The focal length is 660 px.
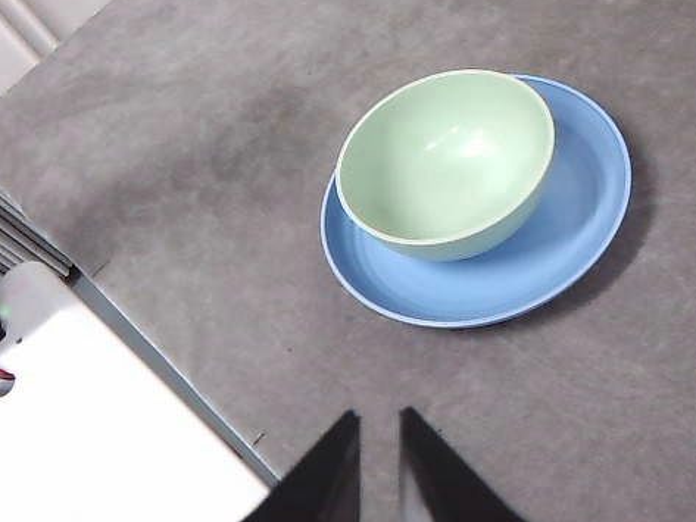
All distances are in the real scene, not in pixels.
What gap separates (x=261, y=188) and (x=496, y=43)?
0.22 meters

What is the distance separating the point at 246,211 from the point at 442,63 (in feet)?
0.64

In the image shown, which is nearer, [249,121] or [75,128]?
[249,121]

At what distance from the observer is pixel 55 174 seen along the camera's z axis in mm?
627

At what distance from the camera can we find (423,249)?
0.38 meters

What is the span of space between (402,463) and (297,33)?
563 millimetres

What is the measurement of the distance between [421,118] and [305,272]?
133 mm

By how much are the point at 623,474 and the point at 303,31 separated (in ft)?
1.52

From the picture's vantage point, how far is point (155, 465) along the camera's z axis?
1.393ft

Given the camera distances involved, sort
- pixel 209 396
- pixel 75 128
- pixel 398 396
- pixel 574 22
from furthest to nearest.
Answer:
1. pixel 75 128
2. pixel 574 22
3. pixel 209 396
4. pixel 398 396

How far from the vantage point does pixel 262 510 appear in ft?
0.28

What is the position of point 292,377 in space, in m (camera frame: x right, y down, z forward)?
(-0.036, 0.074, 0.423)

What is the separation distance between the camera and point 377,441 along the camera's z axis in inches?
14.90

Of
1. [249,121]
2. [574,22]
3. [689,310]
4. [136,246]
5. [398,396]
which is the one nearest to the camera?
[689,310]

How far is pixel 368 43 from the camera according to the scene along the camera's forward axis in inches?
22.53

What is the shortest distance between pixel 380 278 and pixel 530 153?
122 millimetres

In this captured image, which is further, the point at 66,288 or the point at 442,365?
the point at 66,288

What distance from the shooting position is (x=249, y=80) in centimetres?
60.3

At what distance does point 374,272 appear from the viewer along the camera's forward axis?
17.13 inches

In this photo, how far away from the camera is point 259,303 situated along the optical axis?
1.523ft

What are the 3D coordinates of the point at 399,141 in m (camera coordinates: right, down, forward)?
(0.035, -0.082, 0.454)

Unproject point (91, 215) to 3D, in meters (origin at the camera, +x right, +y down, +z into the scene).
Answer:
(-0.217, -0.039, 0.577)

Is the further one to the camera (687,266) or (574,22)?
(574,22)
